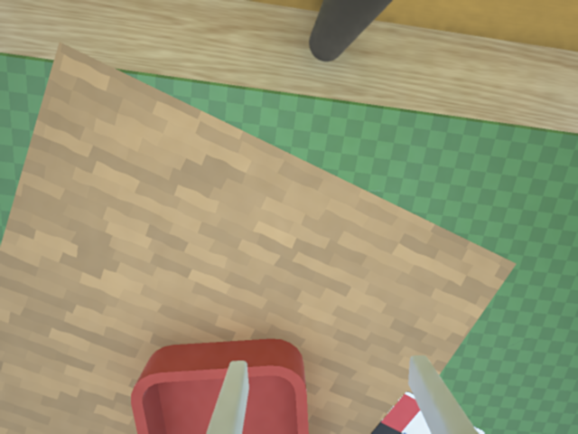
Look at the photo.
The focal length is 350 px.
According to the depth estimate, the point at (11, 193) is 239 millimeters from the camera.
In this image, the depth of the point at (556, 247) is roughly 260 millimeters.
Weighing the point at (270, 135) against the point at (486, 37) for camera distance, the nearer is the point at (270, 135).
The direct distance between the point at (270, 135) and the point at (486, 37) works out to 921 millimeters.
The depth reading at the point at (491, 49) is 899 millimeters.
